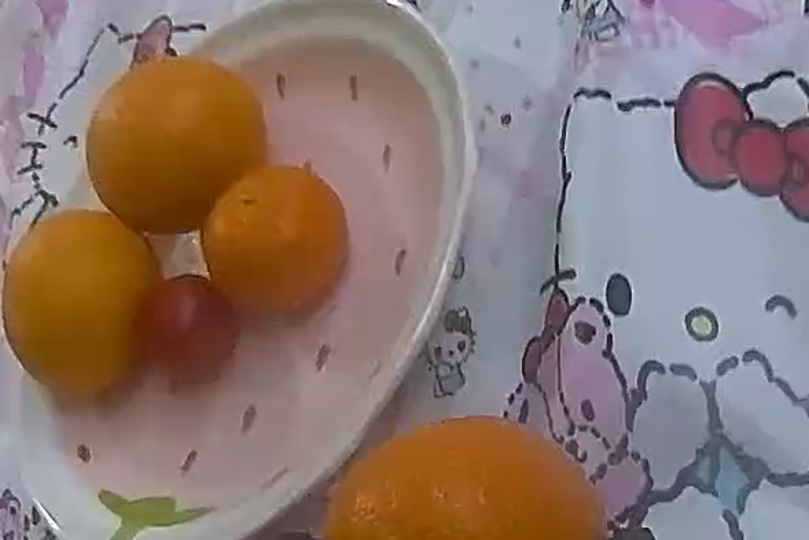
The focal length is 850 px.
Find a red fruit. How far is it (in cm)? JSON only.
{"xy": [188, 322], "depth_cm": 25.0}
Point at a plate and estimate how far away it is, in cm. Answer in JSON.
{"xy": [150, 477], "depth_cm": 25.5}
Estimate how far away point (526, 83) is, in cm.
23.6
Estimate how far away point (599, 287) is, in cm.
19.1
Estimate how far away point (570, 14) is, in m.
0.233
